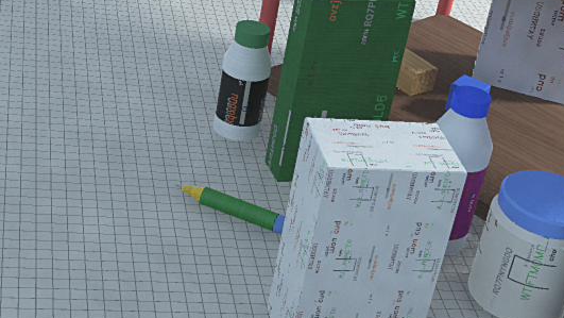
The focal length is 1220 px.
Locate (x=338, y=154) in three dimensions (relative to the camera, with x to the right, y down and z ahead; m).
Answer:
(0.036, -0.003, 0.776)

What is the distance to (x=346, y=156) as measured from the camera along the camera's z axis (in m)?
0.776

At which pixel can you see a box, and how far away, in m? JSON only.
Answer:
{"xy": [338, 61], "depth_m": 1.004}

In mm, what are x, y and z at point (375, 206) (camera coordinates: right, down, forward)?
(60, 31, 784)

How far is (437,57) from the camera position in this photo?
1290 millimetres

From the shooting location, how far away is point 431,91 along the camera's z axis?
47.89 inches

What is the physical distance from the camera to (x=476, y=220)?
3.443 ft

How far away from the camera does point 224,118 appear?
3.586 ft

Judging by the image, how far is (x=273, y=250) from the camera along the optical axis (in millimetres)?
960

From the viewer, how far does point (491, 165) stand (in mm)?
1105

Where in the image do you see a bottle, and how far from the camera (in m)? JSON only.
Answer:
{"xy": [243, 83], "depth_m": 1.071}

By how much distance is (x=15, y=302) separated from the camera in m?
0.854
